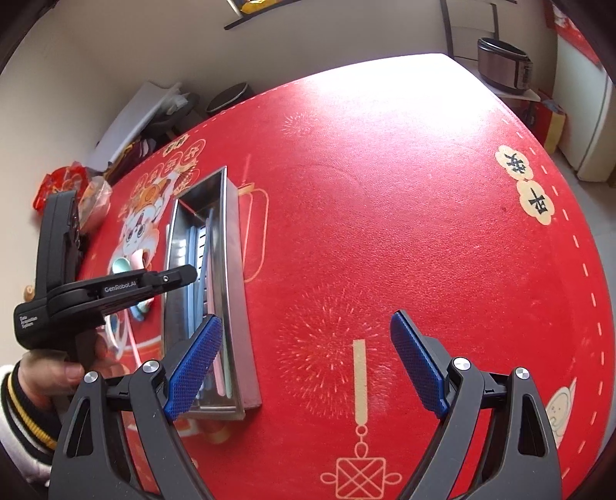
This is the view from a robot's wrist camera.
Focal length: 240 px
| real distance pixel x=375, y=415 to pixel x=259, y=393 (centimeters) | 10.1 |
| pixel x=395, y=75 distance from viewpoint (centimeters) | 31.5 |
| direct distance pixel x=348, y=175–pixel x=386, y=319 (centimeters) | 16.0 |
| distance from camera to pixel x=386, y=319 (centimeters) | 17.6 |
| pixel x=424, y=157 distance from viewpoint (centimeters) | 22.5 |
